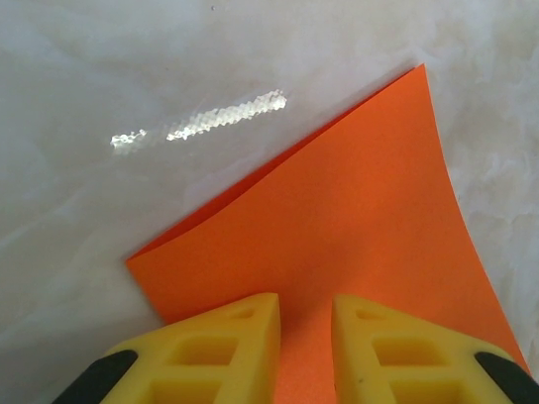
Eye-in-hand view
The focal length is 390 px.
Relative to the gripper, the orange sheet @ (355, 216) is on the right.
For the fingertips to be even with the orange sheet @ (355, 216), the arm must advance two centimetres.
